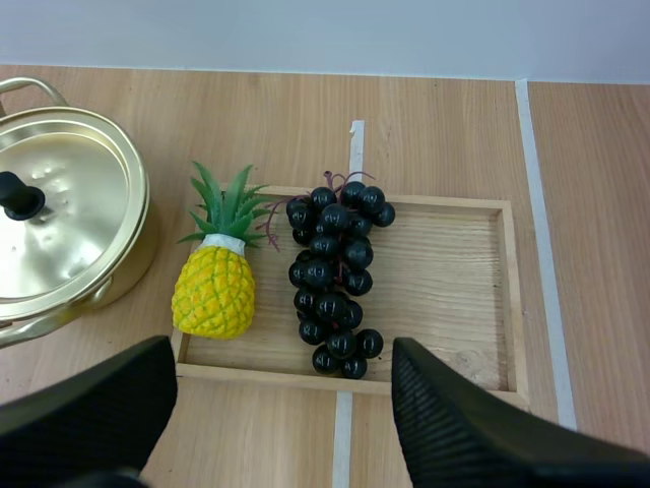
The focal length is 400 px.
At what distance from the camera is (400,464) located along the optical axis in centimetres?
28.2

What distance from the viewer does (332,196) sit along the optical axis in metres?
0.305

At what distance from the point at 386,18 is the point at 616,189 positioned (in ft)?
0.843

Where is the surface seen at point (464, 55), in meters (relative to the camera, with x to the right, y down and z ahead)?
(0.131, -0.185, 0.378)

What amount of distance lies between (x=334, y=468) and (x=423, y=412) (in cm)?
22.9

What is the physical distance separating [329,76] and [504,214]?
8.84 inches

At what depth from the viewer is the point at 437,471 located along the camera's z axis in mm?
80

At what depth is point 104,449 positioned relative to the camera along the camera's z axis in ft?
0.269

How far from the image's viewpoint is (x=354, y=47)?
1.241 ft

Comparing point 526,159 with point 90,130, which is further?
point 526,159

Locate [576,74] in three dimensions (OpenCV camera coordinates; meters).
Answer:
(0.247, -0.172, 0.389)

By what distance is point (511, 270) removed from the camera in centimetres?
30.5

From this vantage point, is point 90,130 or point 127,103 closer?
point 90,130

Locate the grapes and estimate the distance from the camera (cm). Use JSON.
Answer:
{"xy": [334, 273], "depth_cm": 28.1}

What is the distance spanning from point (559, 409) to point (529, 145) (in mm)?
232

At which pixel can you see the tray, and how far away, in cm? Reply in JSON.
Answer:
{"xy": [447, 295], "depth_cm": 31.6}

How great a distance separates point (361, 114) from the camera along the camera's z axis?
0.392 m

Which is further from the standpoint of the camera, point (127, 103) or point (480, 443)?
point (127, 103)

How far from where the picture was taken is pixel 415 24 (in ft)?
1.150
